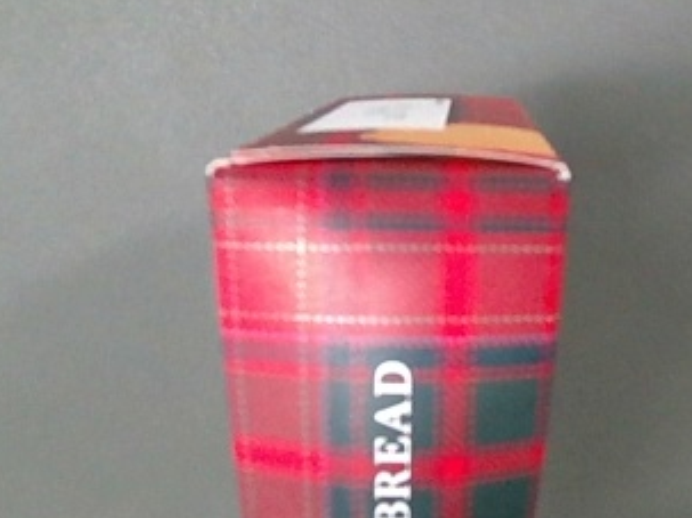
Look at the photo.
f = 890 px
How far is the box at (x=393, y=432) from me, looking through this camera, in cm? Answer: Looks like 10.6 centimetres.
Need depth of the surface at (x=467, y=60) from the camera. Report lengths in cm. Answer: The depth is 30.9 centimetres.
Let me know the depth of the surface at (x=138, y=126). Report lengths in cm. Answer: Looks like 32.3 centimetres.
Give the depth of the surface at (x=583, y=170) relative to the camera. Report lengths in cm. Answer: Somewhere near 31.6 centimetres.
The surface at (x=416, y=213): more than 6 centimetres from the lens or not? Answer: Yes
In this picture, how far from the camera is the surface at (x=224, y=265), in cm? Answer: Close to 11.1 centimetres.
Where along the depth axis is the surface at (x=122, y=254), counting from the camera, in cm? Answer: Its depth is about 33.6 centimetres.
